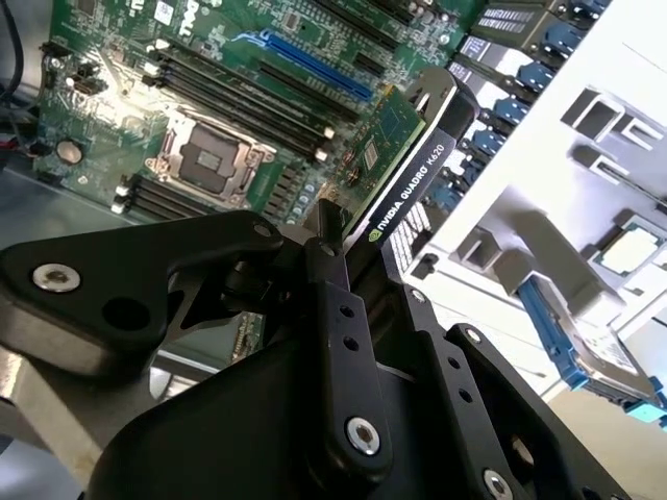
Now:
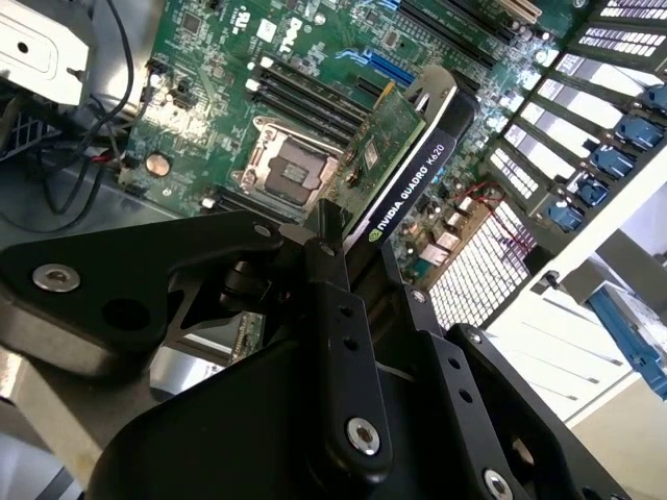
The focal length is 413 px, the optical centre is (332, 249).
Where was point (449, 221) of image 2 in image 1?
hidden
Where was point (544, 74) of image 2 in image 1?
[451, 58]
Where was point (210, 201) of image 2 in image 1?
[123, 189]
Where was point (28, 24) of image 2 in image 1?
out of view
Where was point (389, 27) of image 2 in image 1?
[287, 9]
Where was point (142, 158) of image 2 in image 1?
[54, 145]
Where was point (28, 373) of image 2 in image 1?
on the gripper
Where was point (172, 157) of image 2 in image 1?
[84, 144]
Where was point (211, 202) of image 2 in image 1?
[124, 190]
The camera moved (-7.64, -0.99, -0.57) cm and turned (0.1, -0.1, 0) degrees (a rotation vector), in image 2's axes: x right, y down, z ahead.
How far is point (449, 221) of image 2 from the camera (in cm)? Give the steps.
Same point in image 1: hidden, so can't triangulate
Depth: about 38.2 cm
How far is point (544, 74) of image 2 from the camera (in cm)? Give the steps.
Same point in image 1: (451, 58)
Lens distortion: small
Without the rotation = (451, 58) rotated by (-0.1, 0.1, 0) degrees = (452, 59)
Disparity in x = 452 - 544 = -92 px
Pixels from centre = 452 - 332 = 120 px
Depth = (focal length * move right - pixels from centre * move ahead) / disparity = (413 * (-7.64) - 120 * (-0.57)) / (-92) = (-3155.32 - (-68.4)) / (-92) = -3086.92 / (-92) = 33.6 cm
